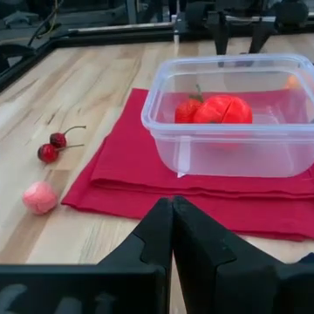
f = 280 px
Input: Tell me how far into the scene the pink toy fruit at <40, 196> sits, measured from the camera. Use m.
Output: about 0.266 m
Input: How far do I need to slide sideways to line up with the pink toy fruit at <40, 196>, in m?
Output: 0.107 m left
